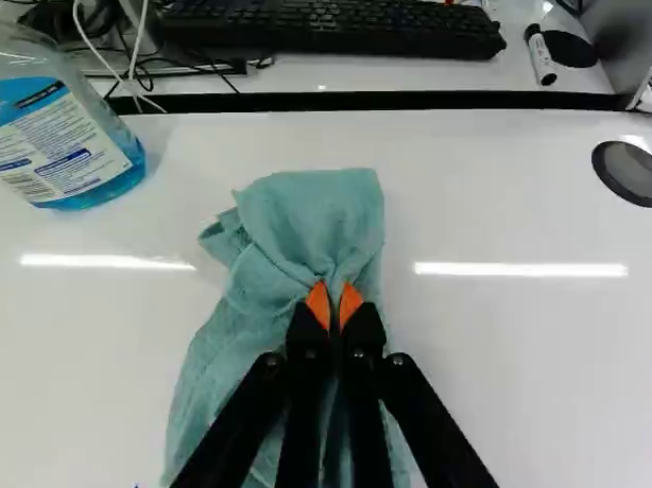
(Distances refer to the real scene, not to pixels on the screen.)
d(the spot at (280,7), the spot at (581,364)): 0.51m
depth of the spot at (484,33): 0.32m
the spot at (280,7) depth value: 0.35m
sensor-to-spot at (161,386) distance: 0.18m
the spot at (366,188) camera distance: 0.19m
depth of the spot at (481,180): 0.26m
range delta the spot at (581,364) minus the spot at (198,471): 0.10m
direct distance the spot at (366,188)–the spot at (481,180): 0.15m
